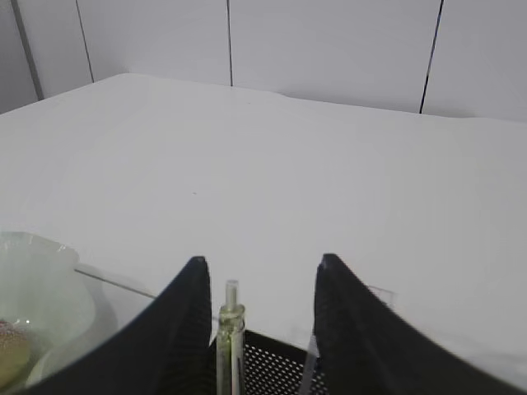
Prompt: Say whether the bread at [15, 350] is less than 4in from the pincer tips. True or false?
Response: False.

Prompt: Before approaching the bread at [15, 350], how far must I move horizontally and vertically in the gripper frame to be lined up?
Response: 6.1in to the left, 5.2in down.

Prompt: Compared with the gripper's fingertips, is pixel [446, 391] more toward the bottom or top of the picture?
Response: Bottom.

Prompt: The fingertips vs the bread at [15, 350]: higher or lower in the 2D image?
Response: Higher.

